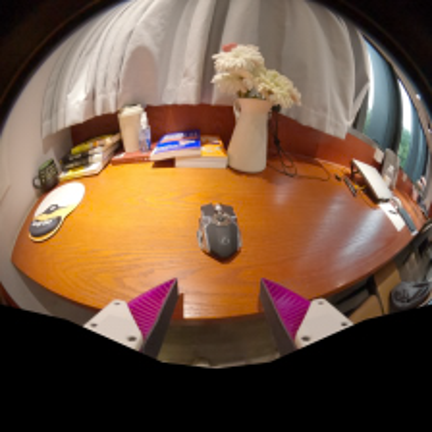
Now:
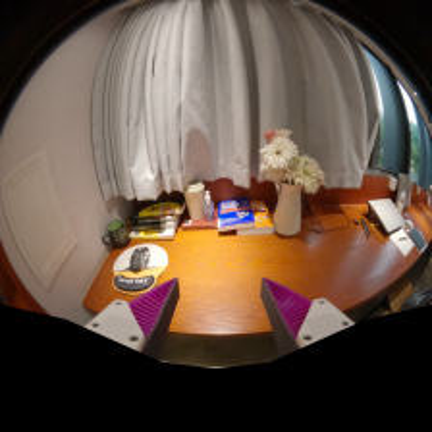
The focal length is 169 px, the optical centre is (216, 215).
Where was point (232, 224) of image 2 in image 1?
[169, 151]
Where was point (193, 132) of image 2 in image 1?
[139, 49]
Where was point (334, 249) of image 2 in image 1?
[314, 198]
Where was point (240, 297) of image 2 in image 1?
[157, 248]
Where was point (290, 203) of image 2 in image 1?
[251, 127]
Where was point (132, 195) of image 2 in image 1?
[62, 123]
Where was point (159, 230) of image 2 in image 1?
[86, 166]
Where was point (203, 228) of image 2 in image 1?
[136, 161]
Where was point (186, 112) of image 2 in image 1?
[136, 33]
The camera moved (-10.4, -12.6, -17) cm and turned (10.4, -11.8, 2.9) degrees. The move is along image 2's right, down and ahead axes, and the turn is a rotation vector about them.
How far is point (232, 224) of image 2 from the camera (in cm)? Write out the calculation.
In image 1: (169, 151)
Lens distortion: too large to triangulate
Depth by eye: about 64.9 cm
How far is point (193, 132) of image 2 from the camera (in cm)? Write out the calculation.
In image 1: (139, 49)
Lens distortion: too large to triangulate
Depth by eye: about 53.7 cm
